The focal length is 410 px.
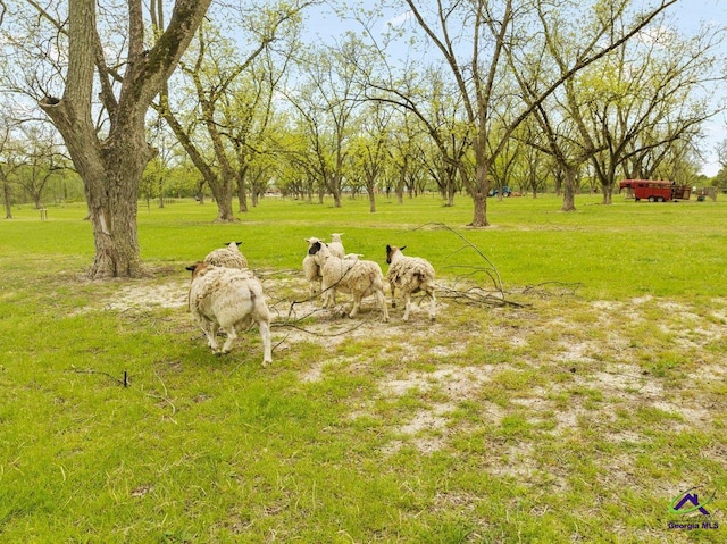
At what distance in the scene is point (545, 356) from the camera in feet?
18.7

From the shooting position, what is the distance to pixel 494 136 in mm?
51062

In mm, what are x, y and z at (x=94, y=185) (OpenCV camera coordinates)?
(-6944, -2231, 10609)

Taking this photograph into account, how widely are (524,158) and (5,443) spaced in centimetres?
7190

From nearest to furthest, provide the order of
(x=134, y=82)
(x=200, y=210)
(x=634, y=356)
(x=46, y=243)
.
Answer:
(x=634, y=356) → (x=134, y=82) → (x=46, y=243) → (x=200, y=210)

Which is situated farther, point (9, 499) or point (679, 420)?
point (679, 420)

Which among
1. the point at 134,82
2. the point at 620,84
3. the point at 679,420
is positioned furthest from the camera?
the point at 620,84

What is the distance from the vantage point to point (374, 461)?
3547 mm

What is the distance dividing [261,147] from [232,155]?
12540 millimetres

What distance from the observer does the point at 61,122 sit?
9.84 metres

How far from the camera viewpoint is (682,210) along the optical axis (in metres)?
30.4

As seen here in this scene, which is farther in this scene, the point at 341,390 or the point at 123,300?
the point at 123,300

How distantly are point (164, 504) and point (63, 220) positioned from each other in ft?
139

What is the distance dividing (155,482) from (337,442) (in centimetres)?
155

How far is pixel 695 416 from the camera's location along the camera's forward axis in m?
4.09

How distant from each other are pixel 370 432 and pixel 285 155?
1001 inches

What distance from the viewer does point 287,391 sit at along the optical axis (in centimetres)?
490

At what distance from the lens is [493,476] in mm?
3324

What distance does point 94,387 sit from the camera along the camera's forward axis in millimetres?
5059

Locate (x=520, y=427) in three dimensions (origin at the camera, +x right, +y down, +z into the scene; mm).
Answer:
(1523, 1507, 3975)

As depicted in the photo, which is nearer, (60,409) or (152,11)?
(60,409)

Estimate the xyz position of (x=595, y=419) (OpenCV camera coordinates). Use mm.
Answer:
(2319, 1474, 4098)

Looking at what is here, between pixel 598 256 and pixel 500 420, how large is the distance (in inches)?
420
